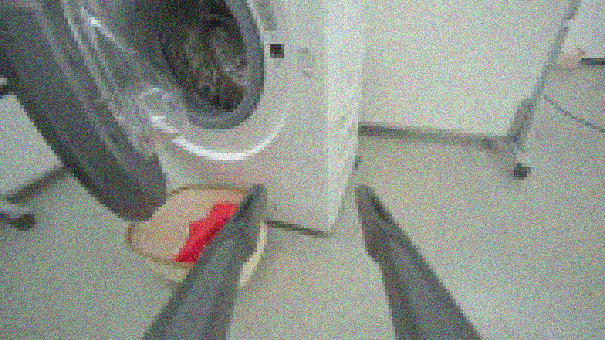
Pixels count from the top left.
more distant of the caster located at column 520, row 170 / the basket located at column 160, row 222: the caster
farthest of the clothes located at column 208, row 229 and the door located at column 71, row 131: the clothes
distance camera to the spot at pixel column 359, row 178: 31.4 in
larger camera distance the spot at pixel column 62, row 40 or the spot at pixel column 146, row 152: the spot at pixel column 146, row 152
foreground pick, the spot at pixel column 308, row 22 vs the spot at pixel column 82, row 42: the spot at pixel column 82, row 42
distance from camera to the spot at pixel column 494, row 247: 21.2 in
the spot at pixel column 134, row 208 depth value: 10.8 in
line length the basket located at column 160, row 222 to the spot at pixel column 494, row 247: 31.6 in
